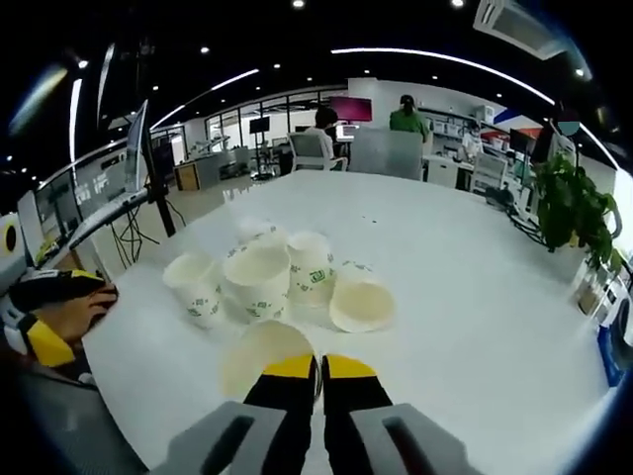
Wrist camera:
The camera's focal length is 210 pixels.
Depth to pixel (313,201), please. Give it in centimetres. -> 63.1 cm.
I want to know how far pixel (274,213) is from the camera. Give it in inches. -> 22.2 in.
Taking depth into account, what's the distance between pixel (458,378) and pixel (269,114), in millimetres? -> 5898 mm.
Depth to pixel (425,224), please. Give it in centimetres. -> 48.0 cm.
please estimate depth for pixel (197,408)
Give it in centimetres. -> 14.2 cm.
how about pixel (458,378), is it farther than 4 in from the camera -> Yes.
